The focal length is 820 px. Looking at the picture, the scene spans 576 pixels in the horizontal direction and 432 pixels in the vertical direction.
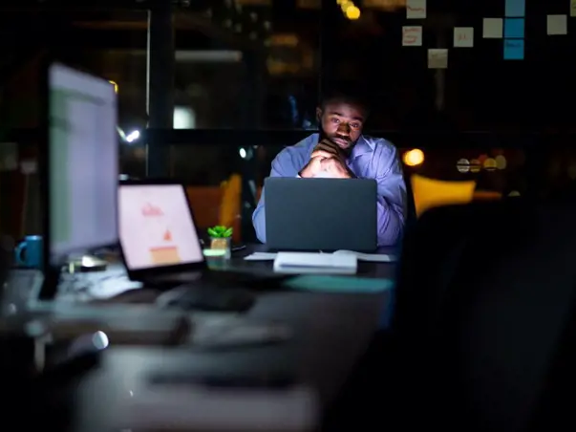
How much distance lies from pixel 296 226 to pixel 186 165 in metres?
2.28

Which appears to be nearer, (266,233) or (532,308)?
(532,308)

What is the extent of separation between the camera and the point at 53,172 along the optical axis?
57.8 inches

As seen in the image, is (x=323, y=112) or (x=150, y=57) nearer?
(x=323, y=112)

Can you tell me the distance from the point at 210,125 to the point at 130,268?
8.90 ft

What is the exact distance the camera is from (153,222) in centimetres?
211

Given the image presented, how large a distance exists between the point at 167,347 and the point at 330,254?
3.66 ft

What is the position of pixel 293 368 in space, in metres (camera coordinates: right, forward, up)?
(0.01, 1.15, -0.21)

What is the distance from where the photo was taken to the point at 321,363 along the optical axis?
46.2 inches

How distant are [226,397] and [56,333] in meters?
0.39

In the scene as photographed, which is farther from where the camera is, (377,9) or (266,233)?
(377,9)

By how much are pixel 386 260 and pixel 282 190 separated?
1.27 feet

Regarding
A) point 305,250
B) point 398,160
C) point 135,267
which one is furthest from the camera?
point 398,160

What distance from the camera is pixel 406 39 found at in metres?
4.48

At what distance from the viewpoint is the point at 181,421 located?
94cm

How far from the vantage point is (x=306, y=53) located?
15.2 ft

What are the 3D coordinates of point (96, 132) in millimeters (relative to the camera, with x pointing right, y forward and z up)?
(-410, 1745, 178)

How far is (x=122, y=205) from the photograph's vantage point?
6.66 feet

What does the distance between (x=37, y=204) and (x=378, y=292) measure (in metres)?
0.74

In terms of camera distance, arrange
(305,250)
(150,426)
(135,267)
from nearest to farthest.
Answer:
1. (150,426)
2. (135,267)
3. (305,250)

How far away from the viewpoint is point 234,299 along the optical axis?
161cm

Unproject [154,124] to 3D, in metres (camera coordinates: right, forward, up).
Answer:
(-0.75, 4.61, 0.51)

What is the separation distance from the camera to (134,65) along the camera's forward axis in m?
5.01
